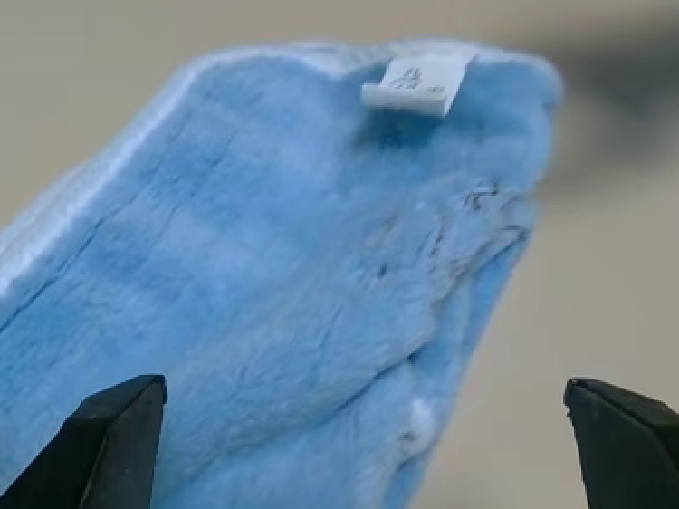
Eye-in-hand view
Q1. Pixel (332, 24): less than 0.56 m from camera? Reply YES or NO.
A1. YES

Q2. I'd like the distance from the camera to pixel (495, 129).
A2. ~0.242 m

